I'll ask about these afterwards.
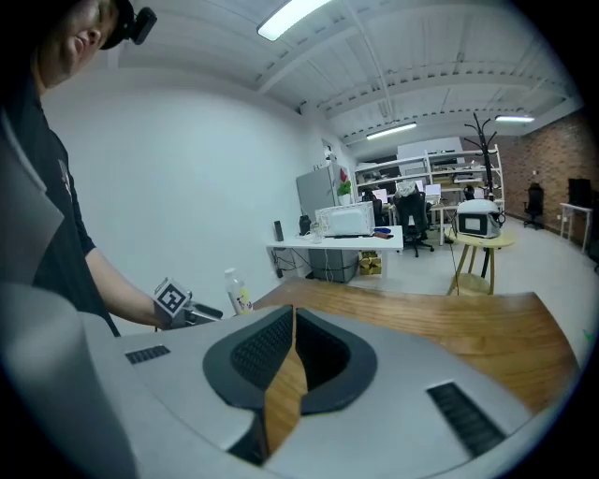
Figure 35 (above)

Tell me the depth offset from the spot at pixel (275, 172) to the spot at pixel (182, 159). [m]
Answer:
Roughly -0.73 m.
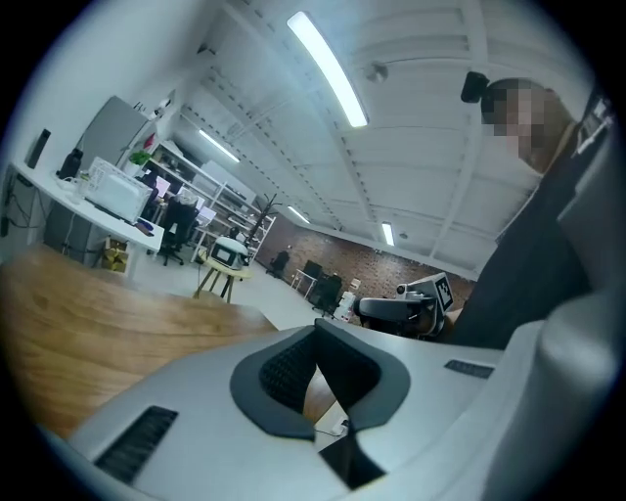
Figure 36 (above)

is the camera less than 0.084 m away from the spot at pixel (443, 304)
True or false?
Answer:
False.
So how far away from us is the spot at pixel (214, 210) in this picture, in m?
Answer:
Roughly 3.40 m.
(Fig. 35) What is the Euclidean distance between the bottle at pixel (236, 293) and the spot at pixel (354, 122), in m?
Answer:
Roughly 4.00 m.
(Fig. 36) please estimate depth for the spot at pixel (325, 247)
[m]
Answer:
Roughly 5.50 m.
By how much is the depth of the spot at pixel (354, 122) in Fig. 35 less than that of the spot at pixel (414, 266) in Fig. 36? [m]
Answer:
1.30 m.
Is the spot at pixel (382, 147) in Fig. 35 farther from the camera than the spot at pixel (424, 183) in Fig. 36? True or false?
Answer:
True.
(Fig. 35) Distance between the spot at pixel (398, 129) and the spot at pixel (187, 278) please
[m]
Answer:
Roughly 4.32 m.
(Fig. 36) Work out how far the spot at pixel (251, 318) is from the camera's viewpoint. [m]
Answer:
Roughly 0.61 m.
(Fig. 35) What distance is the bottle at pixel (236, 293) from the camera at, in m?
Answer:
Roughly 0.40 m.
